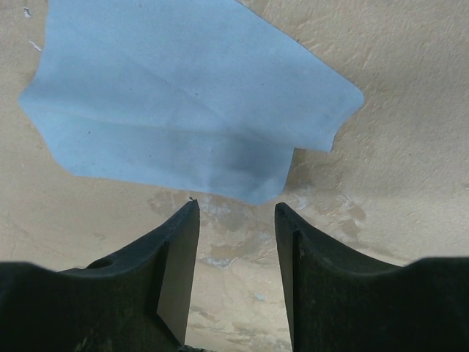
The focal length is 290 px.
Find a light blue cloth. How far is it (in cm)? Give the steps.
Position in the image: (185, 94)
Edges: (38, 69), (347, 117)
Size in pixels = √((347 - 38)² + (117 - 69)²) = 313 px
True size ≈ 14.8 cm
Depth = focal length × true size / size in pixels = 290 × 14.8 / 313 = 13.7 cm
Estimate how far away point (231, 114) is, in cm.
13.7
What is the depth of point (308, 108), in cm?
12.9
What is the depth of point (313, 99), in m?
0.127
